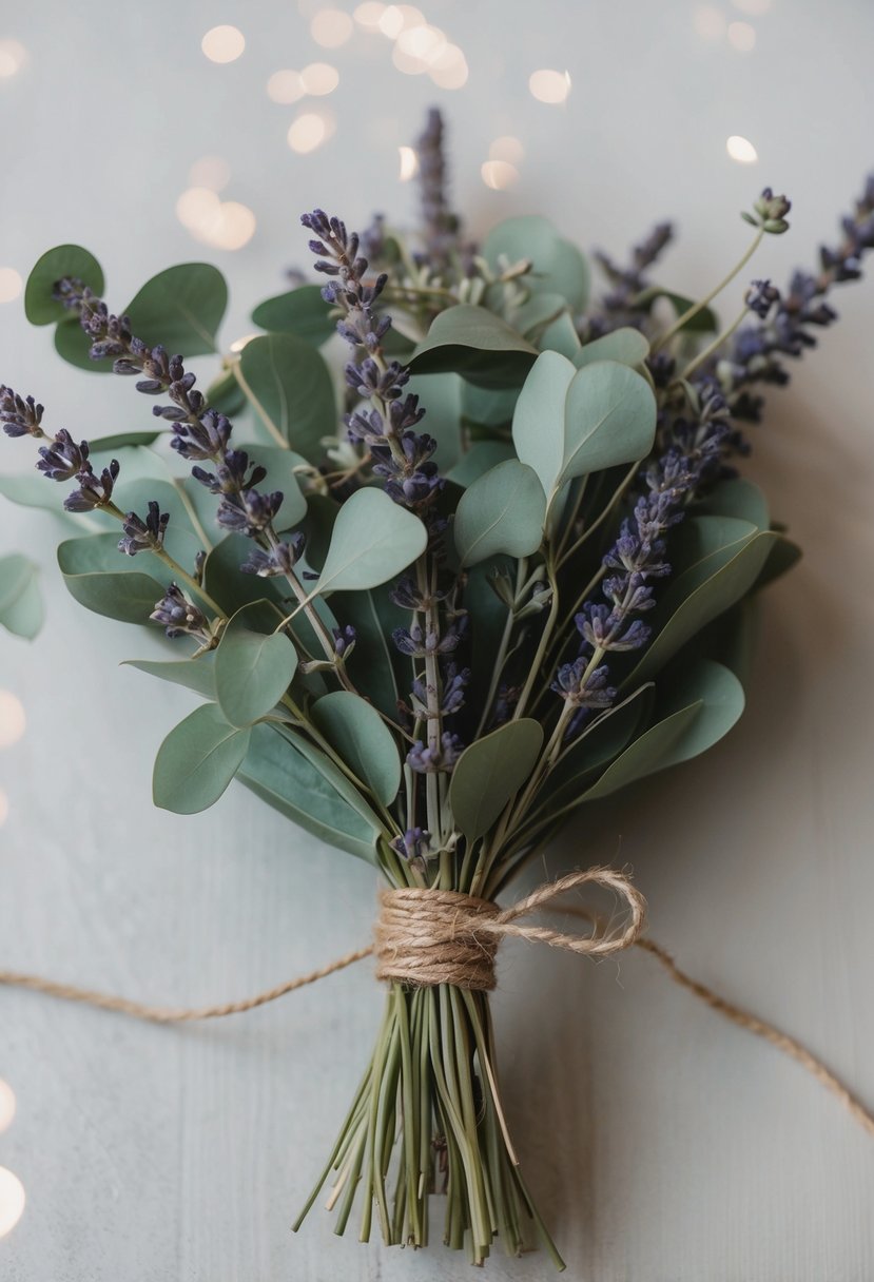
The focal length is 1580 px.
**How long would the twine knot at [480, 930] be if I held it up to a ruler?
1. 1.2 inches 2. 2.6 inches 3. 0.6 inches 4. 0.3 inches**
2. 2.6 inches

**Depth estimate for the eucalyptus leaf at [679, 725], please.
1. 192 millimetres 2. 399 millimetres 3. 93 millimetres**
2. 399 millimetres

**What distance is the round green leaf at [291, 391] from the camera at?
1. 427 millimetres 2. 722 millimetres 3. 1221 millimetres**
1. 427 millimetres

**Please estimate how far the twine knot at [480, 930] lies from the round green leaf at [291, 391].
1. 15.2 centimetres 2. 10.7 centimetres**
1. 15.2 centimetres

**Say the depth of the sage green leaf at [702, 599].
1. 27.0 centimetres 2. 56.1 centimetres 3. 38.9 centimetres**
3. 38.9 centimetres

